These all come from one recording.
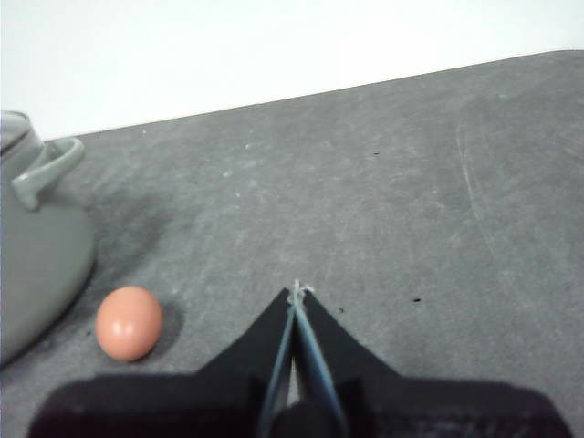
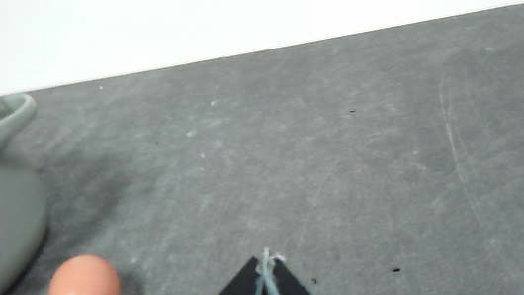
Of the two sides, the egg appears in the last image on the left.
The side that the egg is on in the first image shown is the left.
